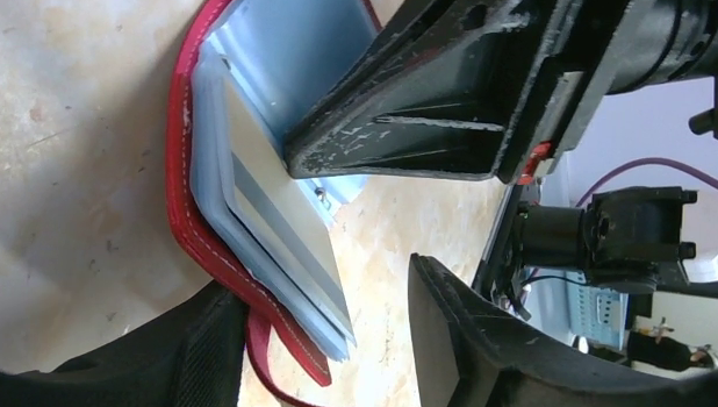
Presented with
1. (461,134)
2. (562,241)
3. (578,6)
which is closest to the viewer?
(578,6)

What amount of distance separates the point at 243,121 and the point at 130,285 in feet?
0.196

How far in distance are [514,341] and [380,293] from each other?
192mm

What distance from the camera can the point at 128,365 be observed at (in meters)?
0.074

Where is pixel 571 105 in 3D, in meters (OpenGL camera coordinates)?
(0.074, 0.034, -0.178)

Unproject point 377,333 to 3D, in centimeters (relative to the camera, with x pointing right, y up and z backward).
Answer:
(1.0, -7.2, -27.9)

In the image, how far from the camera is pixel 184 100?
0.465 feet

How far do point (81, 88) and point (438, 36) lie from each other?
10.7 cm

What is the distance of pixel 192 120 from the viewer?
0.459 ft

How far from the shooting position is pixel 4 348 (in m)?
0.111

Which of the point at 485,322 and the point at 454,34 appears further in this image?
the point at 454,34

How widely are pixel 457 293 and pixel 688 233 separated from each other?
1.247ft

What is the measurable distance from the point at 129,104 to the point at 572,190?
0.782 metres

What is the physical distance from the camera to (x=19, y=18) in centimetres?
11.0

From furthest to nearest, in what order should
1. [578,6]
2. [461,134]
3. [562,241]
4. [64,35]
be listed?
[562,241], [461,134], [578,6], [64,35]

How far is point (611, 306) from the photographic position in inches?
32.91

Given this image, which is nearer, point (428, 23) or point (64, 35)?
point (64, 35)

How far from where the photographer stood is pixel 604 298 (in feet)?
2.732

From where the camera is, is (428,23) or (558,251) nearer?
(428,23)

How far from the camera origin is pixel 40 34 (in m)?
0.114

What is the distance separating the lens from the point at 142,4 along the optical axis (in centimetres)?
13.7

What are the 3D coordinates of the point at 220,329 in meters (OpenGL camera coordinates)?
(-0.026, -0.023, -0.092)

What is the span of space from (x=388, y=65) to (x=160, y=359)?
0.124 metres
